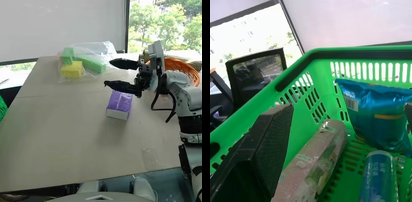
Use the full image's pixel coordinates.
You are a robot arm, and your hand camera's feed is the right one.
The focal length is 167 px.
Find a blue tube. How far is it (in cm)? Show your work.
Position in the image: (380, 179)
Edges: (363, 176), (396, 176)
Size in the image = 396 - 363 = 33 px
True size ≈ 4.9 cm
Depth = focal length * true size / size in the image = 167 * 4.9 / 33 = 24.8 cm
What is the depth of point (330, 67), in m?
0.364
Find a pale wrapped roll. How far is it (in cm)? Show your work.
Position in the image: (314, 162)
Edges: (295, 155), (330, 175)
Size in the image = sqrt((330 - 295)^2 + (175 - 155)^2) = 40 px
True size ≈ 7.1 cm
Depth = focal length * true size / size in the image = 167 * 7.1 / 40 = 29.6 cm
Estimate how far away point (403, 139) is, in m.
0.291
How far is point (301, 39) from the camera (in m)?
1.024
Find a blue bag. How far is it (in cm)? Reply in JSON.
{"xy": [378, 113], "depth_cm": 27.3}
